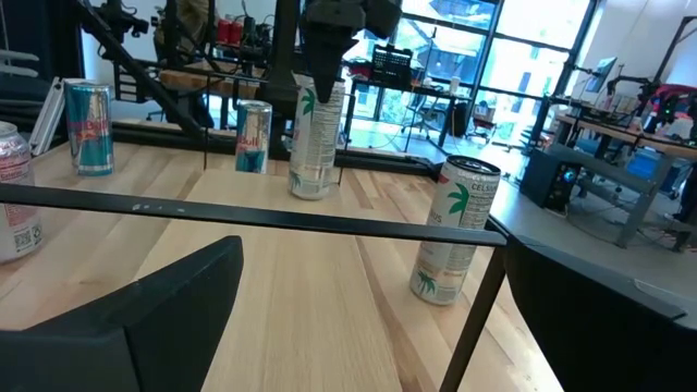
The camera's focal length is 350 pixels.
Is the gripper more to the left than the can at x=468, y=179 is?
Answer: yes
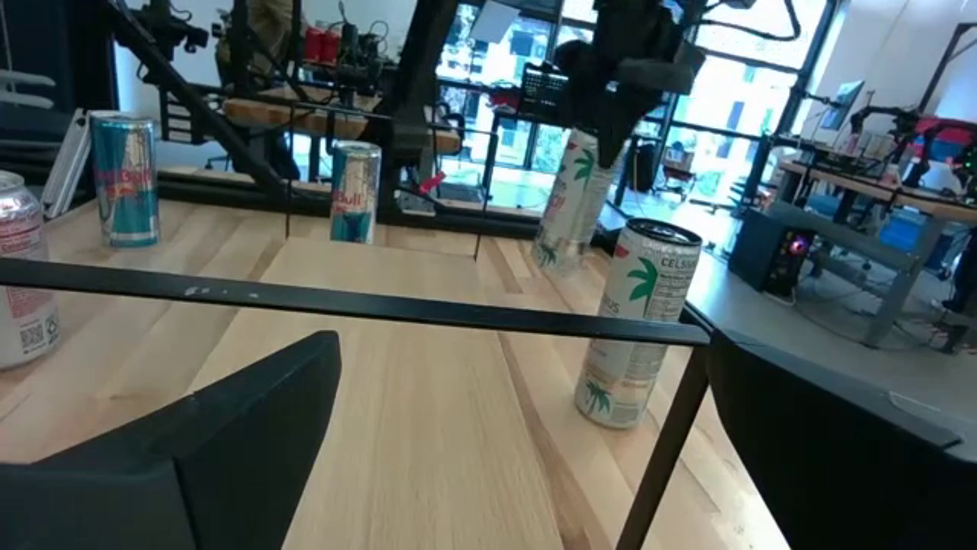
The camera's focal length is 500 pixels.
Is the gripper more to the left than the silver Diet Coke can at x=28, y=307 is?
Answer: no
